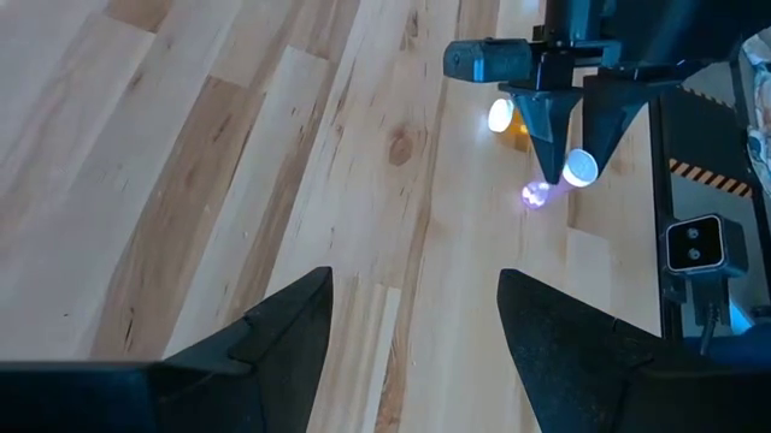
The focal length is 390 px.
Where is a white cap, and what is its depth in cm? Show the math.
Position in the image: (582, 170)
Edge pixels: (580, 149), (580, 187)
Apparent span = 187 - 149 = 38 px
Real span ≈ 2.6 cm
Distance = focal length * real span / apparent span = 390 * 2.6 / 38 = 26.7 cm
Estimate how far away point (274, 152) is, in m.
0.284
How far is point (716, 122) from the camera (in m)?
1.815
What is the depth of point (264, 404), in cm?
6.0
